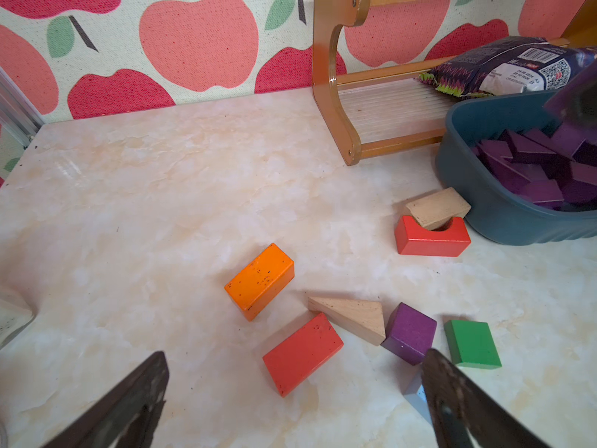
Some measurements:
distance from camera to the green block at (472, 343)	0.203 m.
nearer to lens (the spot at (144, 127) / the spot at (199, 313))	The spot at (199, 313).
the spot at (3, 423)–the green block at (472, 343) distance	0.369 m.
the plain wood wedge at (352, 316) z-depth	0.202 m.
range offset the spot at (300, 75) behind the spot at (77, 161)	0.118 m.
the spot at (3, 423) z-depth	0.190 m.
